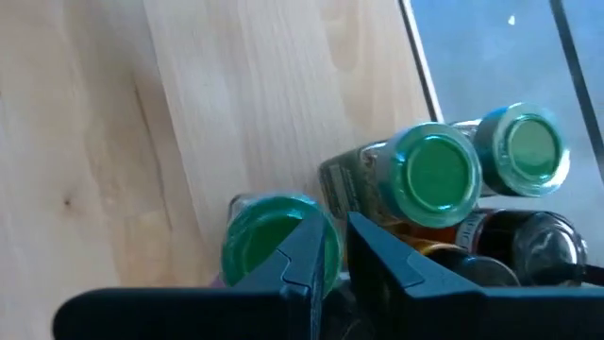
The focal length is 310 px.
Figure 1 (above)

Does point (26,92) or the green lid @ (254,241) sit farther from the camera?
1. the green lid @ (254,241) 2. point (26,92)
2. point (26,92)
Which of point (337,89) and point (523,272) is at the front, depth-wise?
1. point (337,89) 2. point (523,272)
2. point (523,272)
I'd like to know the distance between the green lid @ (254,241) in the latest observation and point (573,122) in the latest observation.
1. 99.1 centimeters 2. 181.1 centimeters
2. 181.1 centimeters
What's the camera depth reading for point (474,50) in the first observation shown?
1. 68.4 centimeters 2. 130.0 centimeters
2. 130.0 centimeters
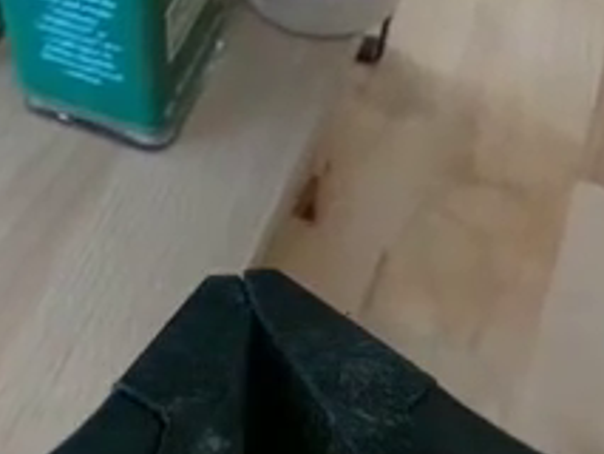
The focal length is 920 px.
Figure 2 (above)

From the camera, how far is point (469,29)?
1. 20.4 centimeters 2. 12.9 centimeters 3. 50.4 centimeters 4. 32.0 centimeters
4. 32.0 centimeters
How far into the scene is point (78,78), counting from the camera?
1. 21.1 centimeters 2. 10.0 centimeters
1. 21.1 centimeters
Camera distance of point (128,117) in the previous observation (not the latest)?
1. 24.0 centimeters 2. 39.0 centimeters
1. 24.0 centimeters
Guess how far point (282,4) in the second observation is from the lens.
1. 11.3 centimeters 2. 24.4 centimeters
2. 24.4 centimeters
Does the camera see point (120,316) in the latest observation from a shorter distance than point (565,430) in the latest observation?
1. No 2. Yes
2. Yes
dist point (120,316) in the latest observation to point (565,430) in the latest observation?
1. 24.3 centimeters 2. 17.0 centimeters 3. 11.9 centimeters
3. 11.9 centimeters
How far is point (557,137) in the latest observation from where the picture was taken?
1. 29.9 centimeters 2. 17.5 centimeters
1. 29.9 centimeters
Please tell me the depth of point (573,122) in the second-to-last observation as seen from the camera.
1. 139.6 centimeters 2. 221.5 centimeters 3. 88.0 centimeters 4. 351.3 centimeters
1. 139.6 centimeters
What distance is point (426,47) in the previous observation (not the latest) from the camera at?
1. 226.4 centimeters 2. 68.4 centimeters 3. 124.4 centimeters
3. 124.4 centimeters
